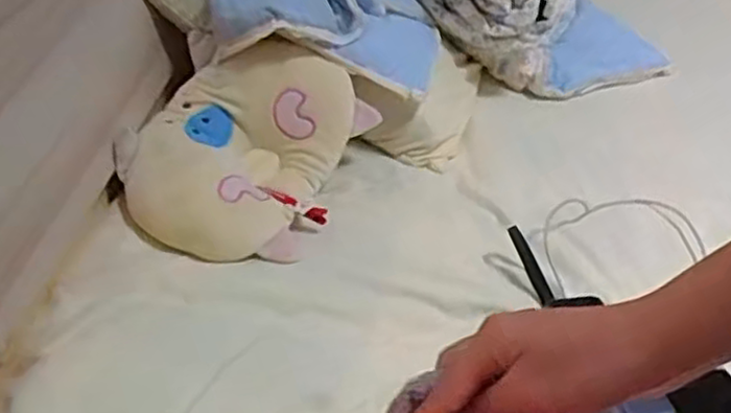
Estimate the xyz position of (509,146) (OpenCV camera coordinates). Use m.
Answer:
(0.167, -0.069, 0.863)

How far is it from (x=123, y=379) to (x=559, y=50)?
72.7 centimetres

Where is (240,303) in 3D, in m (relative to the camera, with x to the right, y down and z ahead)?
(-0.103, 0.080, 0.613)

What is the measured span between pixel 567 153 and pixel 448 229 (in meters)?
0.24

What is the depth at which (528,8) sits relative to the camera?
2.755 ft

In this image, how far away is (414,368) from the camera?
59.7 cm

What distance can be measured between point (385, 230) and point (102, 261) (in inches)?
10.05

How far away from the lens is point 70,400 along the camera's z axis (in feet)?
1.69

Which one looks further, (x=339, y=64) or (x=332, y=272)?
(x=339, y=64)

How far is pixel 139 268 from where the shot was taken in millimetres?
640

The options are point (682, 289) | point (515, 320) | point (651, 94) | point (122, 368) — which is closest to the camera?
point (682, 289)

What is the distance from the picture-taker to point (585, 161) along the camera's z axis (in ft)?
2.90

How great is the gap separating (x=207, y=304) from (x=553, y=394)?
353 millimetres

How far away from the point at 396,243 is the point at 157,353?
24.5 centimetres

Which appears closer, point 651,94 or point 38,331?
point 38,331

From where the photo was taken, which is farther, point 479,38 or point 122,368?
point 479,38

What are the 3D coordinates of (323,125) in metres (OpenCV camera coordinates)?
(-0.042, -0.079, 0.736)

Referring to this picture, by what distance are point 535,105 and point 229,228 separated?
47.0 cm

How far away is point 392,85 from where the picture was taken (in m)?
0.76

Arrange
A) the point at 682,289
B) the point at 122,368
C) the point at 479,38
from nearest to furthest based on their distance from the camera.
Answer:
1. the point at 682,289
2. the point at 122,368
3. the point at 479,38

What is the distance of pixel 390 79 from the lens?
0.76 m

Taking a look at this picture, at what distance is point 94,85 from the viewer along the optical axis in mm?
666

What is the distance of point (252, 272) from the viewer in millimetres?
648
